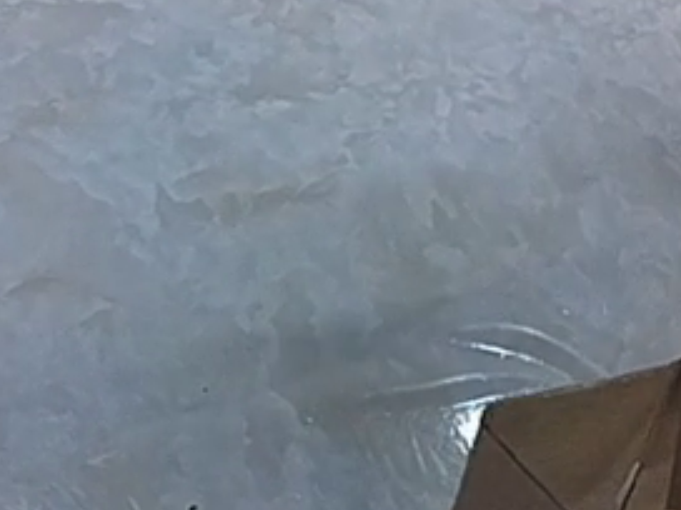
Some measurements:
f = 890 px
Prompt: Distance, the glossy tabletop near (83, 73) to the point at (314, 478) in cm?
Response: 18.1

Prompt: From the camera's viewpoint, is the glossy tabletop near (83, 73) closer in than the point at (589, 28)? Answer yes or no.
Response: yes

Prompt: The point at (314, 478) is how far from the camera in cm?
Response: 28.1

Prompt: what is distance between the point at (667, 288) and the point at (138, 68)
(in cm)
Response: 24.4

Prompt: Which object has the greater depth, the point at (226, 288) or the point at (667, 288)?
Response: point at (667, 288)

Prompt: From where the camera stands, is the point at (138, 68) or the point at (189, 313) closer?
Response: point at (189, 313)

